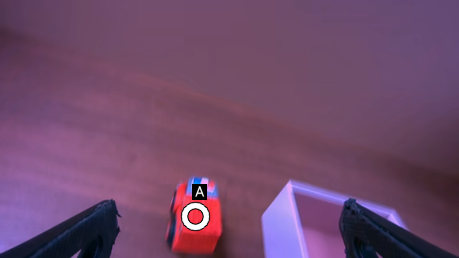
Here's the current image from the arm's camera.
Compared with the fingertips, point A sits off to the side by 3.9 cm to the left.
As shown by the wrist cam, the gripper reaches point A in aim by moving down.
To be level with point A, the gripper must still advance 12.5 cm.
